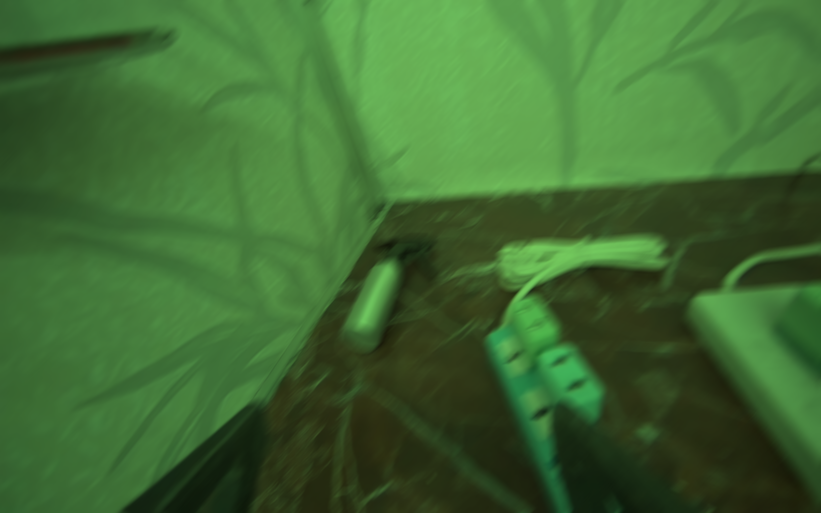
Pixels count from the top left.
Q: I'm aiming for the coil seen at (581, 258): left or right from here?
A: right
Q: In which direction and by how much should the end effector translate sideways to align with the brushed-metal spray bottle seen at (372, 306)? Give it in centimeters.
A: left by 4.2
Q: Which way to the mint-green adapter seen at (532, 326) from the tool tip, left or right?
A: right
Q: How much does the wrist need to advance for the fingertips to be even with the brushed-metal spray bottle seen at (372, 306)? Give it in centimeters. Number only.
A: 22.9
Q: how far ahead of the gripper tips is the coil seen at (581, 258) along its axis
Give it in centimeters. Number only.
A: 23.7
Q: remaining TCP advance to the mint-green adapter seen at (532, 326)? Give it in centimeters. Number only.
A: 12.3
